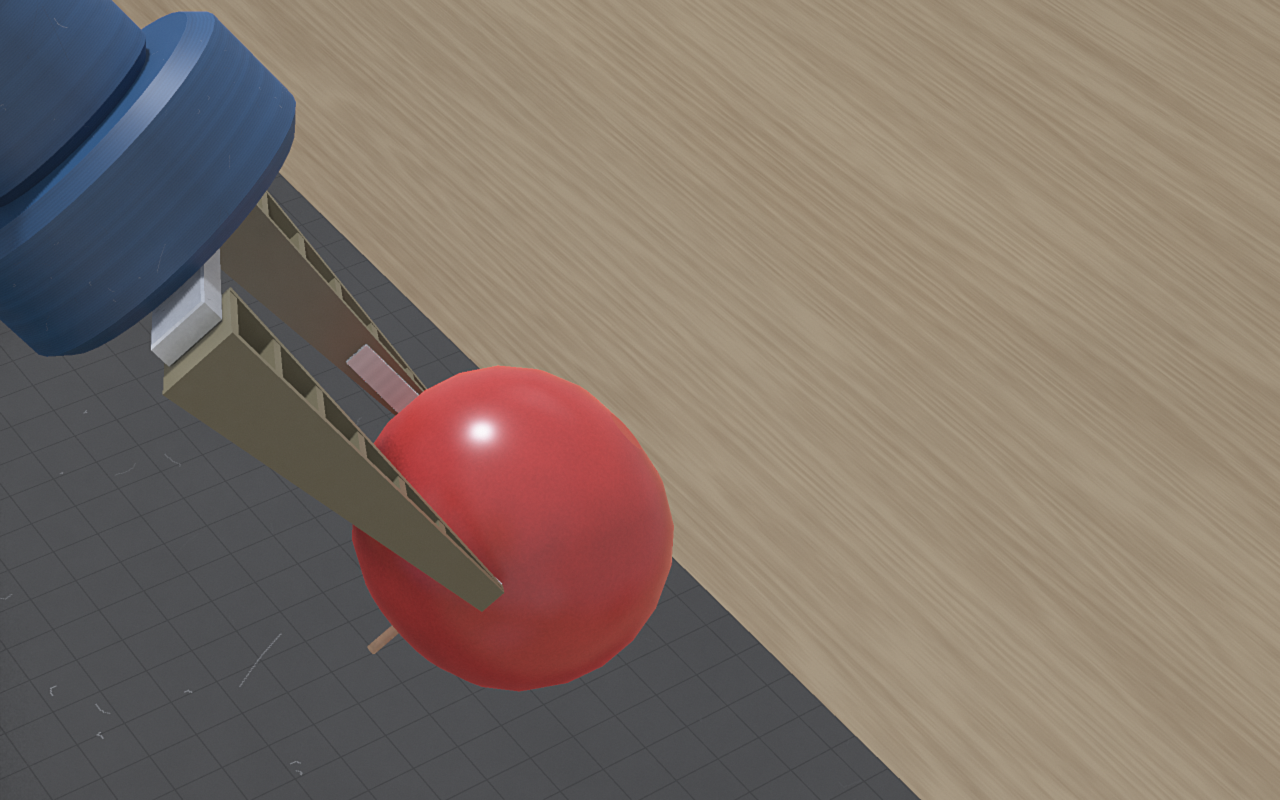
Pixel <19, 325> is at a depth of 54.8 centimeters.
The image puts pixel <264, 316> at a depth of 95.5 centimeters.
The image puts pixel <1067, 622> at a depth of 217.7 centimeters.
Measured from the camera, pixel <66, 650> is 82.2 centimeters away.
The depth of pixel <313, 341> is 62.6 centimeters.
